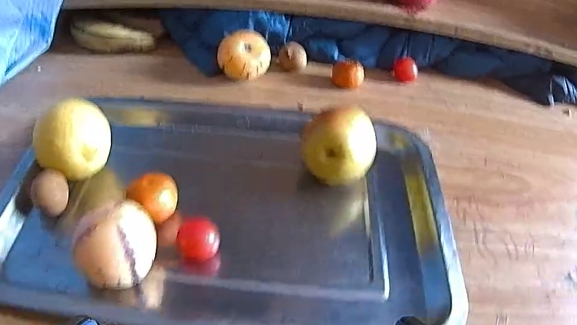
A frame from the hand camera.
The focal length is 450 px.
Is the pale striped round fruit located at (115, 243) on the right-hand or left-hand side of the steel tray located at (301, 279) in this picture?
left

To bring the steel tray located at (301, 279) to the cherry tomato located at (405, 68), is the motion to the right or to the left in the image?
right

Toward which side of the frame must the yellow-green apple be moved to get to the large yellow fruit located at (71, 138)? Say left or right.
left

Answer up or down. In the frame, which way is the tangerine from the large yellow fruit located at (71, 138)?
up

The pale striped round fruit located at (115, 243) is where the tangerine has to end up. Which way does it move, left or right?
left

